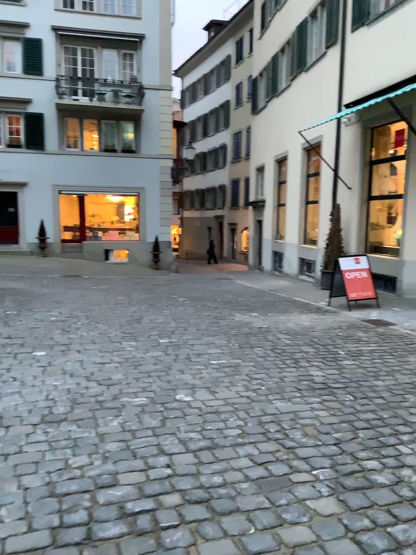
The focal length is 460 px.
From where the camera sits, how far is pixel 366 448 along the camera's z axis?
9.07 feet

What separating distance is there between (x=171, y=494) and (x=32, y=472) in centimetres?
73

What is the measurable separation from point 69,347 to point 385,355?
10.8ft

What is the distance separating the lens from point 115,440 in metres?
2.74

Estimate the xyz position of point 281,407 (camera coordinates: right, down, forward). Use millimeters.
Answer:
(546, 996, 3373)

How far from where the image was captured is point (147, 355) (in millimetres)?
4570

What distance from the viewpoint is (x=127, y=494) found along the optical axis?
2.18 metres

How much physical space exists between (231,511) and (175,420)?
3.37 feet

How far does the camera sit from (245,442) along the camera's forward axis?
279 cm

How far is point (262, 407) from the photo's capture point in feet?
11.0

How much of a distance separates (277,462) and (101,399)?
4.68 ft

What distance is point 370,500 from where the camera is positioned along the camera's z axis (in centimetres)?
224

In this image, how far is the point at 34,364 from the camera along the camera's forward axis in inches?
161

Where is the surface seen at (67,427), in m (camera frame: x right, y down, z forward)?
(-0.88, 0.97, 2.88)

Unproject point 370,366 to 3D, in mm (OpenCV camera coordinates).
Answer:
(1589, 923, 4480)

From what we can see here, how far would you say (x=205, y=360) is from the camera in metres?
4.53
